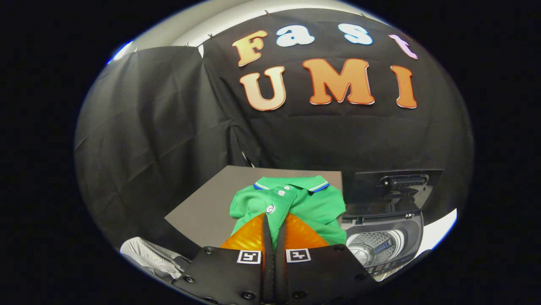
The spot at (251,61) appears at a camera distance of 0.63 m.
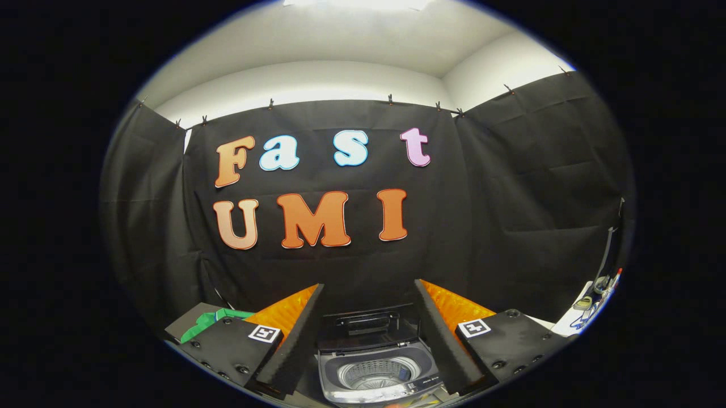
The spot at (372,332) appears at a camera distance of 0.50 m.
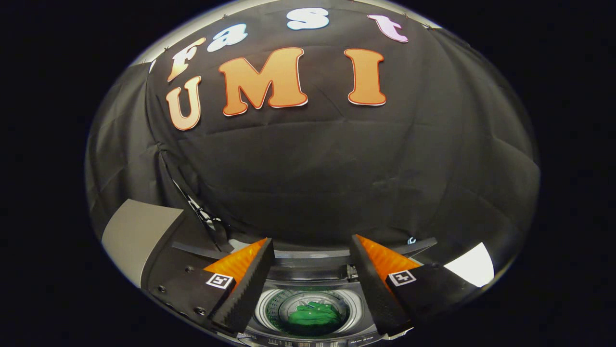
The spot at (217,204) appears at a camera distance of 0.91 m.
